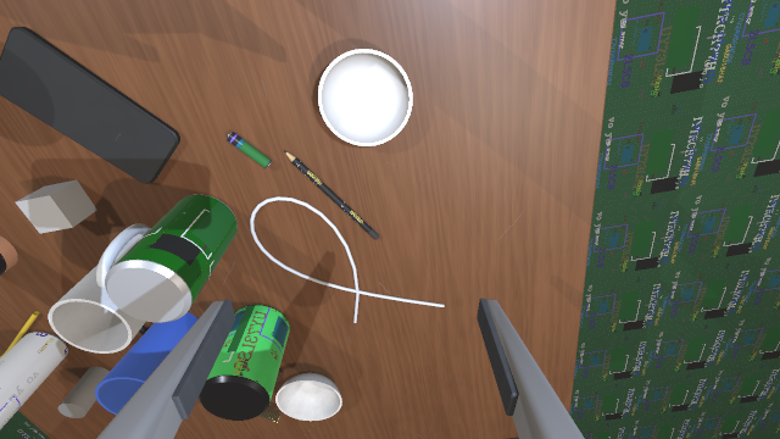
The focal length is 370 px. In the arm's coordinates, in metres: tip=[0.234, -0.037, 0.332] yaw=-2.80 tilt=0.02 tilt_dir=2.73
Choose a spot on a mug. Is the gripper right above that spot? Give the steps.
Mug: pixel (93, 318)
Spot straight below the gripper: (370, 120)
Offset right in the picture ~ -0.272 m
Offset up in the picture ~ -0.172 m
Picture right, in the arm's axes = (cos(yaw), sin(yaw)) = (cos(-2.80), sin(-2.80)) = (-0.942, -0.335)
Picture up, in the arm's axes = (-sin(yaw), cos(yaw)) = (0.335, -0.942)
Move = offset right * picture right + offset up * picture up = -0.272 * (-0.942, -0.335) + (-0.172) * (0.335, -0.942) = (0.199, 0.253) m
Goal = tip + move = (0.234, -0.037) + (0.199, 0.253) = (0.433, 0.216) m
Distance to move = sqrt(0.199**2 + 0.253**2) = 0.322 m
Lined up (within 0.02 m)? 0.322 >= 0.02, so no
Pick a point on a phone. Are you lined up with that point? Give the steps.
Phone: pixel (83, 106)
Spot straight below the gripper: (370, 120)
Offset right in the picture ~ -0.257 m
Offset up in the picture ~ 0.014 m
Picture right, in the arm's axes = (cos(yaw), sin(yaw)) = (cos(-2.80), sin(-2.80)) = (-0.942, -0.335)
Picture up, in the arm's axes = (-sin(yaw), cos(yaw)) = (0.335, -0.942)
Move = offset right * picture right + offset up * picture up = -0.257 * (-0.942, -0.335) + 0.014 * (0.335, -0.942) = (0.247, 0.073) m
Goal = tip + move = (0.234, -0.037) + (0.247, 0.073) = (0.481, 0.036) m
Distance to move = sqrt(0.247**2 + 0.073**2) = 0.258 m
Lined up (within 0.02 m)? 0.258 >= 0.02, so no
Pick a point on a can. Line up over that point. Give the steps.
Can: pixel (172, 260)
Spot straight below the gripper: (370, 120)
Offset right in the picture ~ -0.158 m
Offset up in the picture ~ -0.084 m
Picture right, in the arm's axes = (cos(yaw), sin(yaw)) = (cos(-2.80), sin(-2.80)) = (-0.942, -0.335)
Picture up, in the arm's axes = (-sin(yaw), cos(yaw)) = (0.335, -0.942)
Move = offset right * picture right + offset up * picture up = -0.158 * (-0.942, -0.335) + (-0.084) * (0.335, -0.942) = (0.121, 0.132) m
Goal = tip + move = (0.234, -0.037) + (0.121, 0.132) = (0.355, 0.095) m
Distance to move = sqrt(0.121**2 + 0.132**2) = 0.179 m
Already lined up (within 0.02 m)? 0.179 >= 0.02, so no
